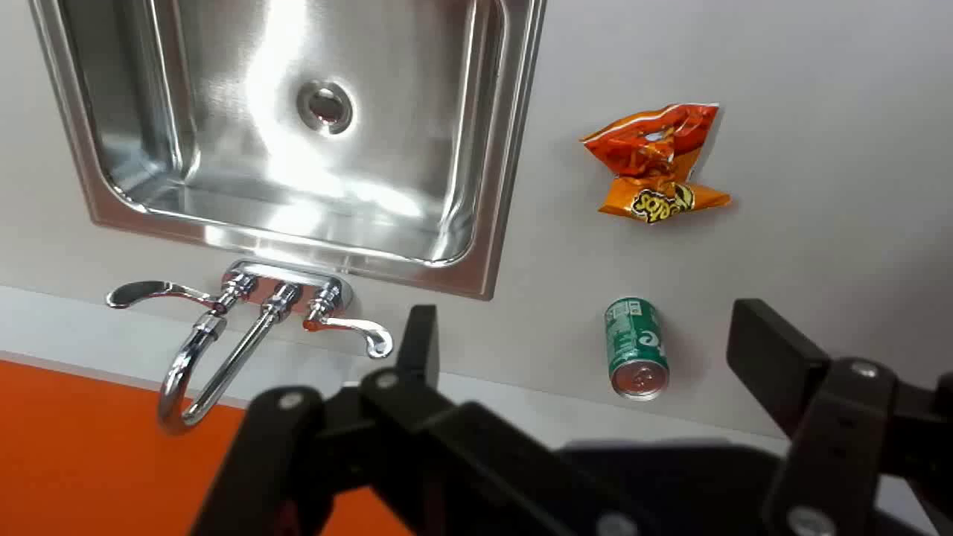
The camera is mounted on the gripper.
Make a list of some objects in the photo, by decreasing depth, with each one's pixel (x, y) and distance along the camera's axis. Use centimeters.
- stainless steel sink: [377, 138], 64.7 cm
- silver faucet: [278, 289], 63.4 cm
- green soda can: [638, 367], 53.1 cm
- orange chip bag: [654, 155], 45.5 cm

